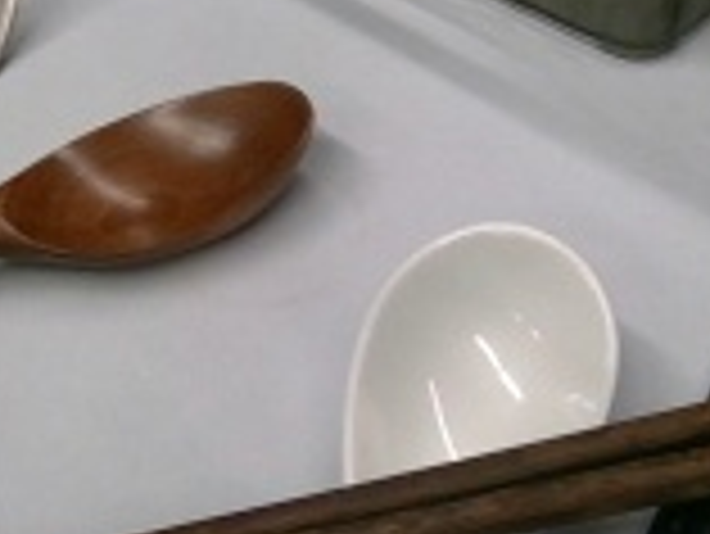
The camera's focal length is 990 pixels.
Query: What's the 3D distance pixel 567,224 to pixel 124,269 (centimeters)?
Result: Straight line: 9.0 centimeters.
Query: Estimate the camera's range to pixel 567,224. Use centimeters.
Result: Close to 19.6 centimeters.
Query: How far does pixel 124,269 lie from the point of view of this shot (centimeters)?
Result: Its depth is about 20.1 centimeters.
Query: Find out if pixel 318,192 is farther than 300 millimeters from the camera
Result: no
